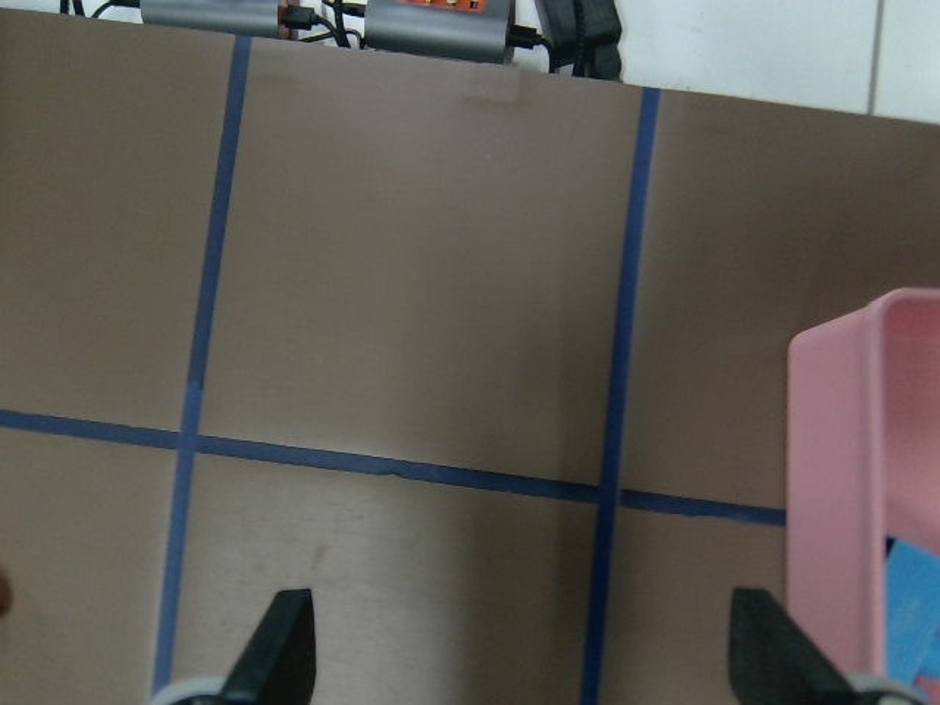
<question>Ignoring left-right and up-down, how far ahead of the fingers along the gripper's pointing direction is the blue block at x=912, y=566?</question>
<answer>20.6 cm</answer>
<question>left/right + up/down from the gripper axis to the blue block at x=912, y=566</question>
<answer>right 22.7 cm; down 8.2 cm</answer>
